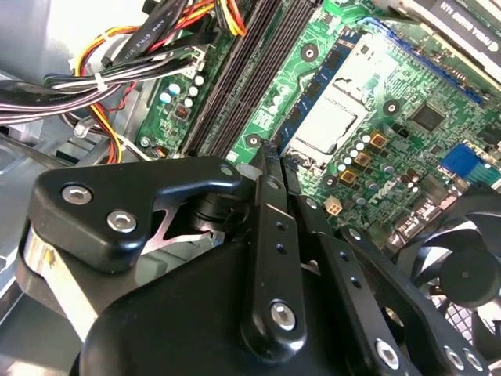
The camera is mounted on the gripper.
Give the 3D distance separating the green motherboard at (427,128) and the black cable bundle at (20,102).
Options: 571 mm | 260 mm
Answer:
260 mm
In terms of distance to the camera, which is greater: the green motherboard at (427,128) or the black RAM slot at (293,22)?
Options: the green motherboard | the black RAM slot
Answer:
the green motherboard
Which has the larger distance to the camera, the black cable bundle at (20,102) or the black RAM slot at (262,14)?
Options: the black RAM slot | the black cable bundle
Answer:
the black RAM slot
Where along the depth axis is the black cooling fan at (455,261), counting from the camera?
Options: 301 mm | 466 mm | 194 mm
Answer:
194 mm
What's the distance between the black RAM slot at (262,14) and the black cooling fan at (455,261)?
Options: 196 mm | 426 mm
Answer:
196 mm
